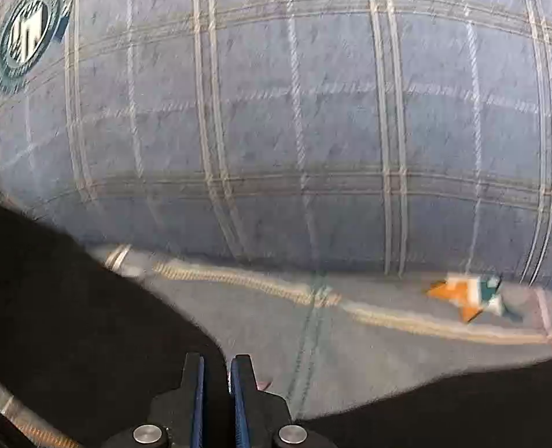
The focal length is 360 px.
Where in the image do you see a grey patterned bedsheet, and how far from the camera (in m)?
(380, 336), 0.261 m

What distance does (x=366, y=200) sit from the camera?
0.308 m

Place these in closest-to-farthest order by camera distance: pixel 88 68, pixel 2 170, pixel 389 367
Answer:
1. pixel 389 367
2. pixel 88 68
3. pixel 2 170

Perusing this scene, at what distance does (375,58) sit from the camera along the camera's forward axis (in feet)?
0.885

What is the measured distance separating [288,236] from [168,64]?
0.199 metres

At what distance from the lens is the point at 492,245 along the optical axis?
29.8 centimetres

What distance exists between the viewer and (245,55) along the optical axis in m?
0.288

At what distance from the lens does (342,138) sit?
0.965 feet

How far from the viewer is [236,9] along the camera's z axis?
277 millimetres

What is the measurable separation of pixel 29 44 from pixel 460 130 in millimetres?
469

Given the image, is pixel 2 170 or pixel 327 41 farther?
pixel 2 170

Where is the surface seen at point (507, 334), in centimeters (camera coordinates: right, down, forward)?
(21.0, 8.7, 25.7)

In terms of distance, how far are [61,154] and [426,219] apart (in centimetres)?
38.4

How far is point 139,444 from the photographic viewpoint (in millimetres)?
60

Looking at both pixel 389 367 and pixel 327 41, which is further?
pixel 327 41

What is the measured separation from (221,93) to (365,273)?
217mm

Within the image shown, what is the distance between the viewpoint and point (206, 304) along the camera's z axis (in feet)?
0.993

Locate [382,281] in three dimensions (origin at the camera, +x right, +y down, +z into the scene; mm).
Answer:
(104, 53, 333)
